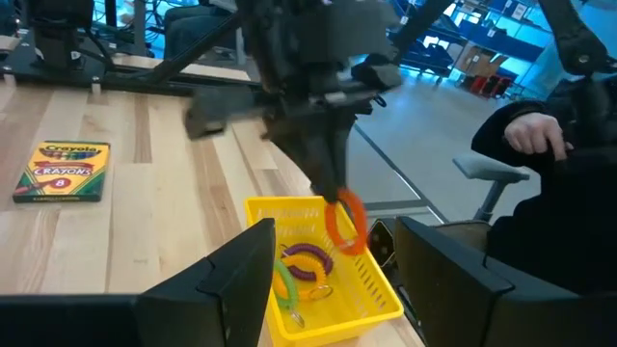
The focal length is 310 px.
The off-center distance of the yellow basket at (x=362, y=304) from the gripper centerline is 4 centimeters right.
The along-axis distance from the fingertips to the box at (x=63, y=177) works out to 22 centimeters.
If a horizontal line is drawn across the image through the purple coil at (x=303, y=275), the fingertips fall above it.
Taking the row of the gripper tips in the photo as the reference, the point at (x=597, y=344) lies below it.
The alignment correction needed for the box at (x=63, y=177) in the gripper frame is 28 centimeters left and 6 centimeters down.
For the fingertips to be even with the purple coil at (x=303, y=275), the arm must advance 17 centimeters.
